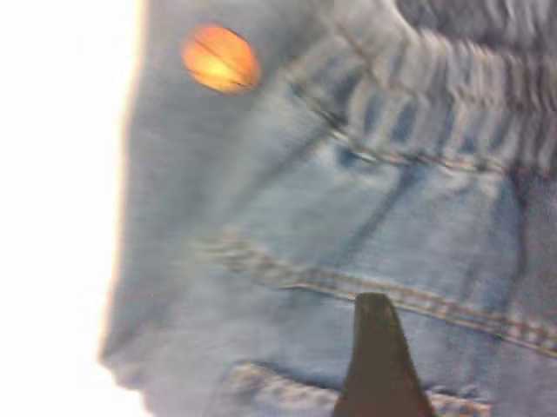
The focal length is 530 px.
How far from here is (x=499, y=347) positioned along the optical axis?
25.9cm

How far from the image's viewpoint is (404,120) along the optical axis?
251 mm

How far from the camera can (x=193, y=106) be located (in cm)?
25.6

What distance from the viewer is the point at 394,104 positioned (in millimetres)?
250

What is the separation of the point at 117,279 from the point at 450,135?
0.178m

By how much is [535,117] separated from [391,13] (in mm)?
82

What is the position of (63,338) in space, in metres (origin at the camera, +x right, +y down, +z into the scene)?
(-0.113, 0.064, 0.276)

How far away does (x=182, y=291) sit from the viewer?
27.3 centimetres

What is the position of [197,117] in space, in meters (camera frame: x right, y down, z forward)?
(-0.042, -0.047, 0.258)

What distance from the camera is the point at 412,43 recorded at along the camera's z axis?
9.64 inches

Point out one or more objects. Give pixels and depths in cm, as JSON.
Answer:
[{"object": "waistband", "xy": [452, 78], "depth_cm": 24.7}]

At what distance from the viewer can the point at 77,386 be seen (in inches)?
10.95

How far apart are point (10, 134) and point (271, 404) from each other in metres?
0.186

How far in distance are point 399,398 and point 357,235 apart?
0.591 ft

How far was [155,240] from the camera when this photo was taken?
26.9 cm
